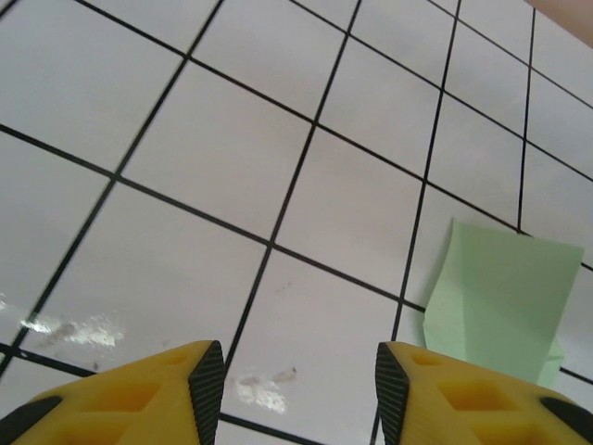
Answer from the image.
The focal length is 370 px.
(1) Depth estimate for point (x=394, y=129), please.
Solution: Approx. 296 millimetres
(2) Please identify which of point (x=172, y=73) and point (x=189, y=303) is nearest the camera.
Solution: Point (x=189, y=303)
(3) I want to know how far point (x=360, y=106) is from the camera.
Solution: Approx. 291 millimetres
